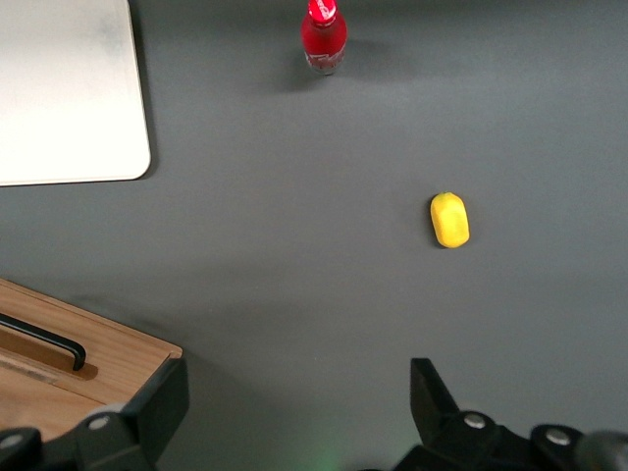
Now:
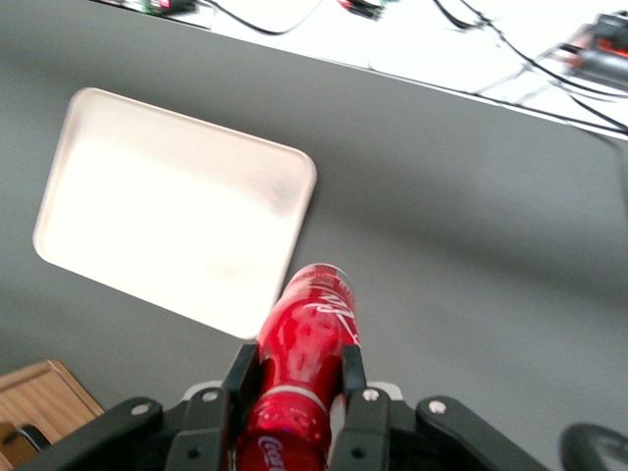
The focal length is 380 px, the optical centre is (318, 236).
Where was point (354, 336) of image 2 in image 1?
moved
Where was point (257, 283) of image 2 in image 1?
[125, 125]
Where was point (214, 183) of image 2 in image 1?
[41, 46]
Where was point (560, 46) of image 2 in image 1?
out of view
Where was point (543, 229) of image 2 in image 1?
out of view
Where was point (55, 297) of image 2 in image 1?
out of view
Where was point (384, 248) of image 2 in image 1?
[218, 46]
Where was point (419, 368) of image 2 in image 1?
[290, 140]
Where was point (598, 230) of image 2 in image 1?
out of view
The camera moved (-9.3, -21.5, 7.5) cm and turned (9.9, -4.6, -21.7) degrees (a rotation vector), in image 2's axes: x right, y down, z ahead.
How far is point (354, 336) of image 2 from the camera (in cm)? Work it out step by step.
Same point in image 1: it moved, so can't triangulate
Estimated depth ≈ 16.4 cm
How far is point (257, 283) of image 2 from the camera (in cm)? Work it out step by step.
Same point in image 1: (125, 125)
Lens distortion: small
Corrected for the turn = (125, 125) rotated by (-9.9, 4.6, 21.7) degrees = (207, 142)
Disparity in y = 142 − 283 = -141 px
Pixels from centre = 142 − 236 = -94 px
Depth = (focal length × move down − pixels from centre × move ahead) ÷ disparity = (380 × (-21.5) − (-94) × 7.5) ÷ (-141) = (-8170 − (-705)) ÷ (-141) = -7465 ÷ (-141) = 52.9 cm
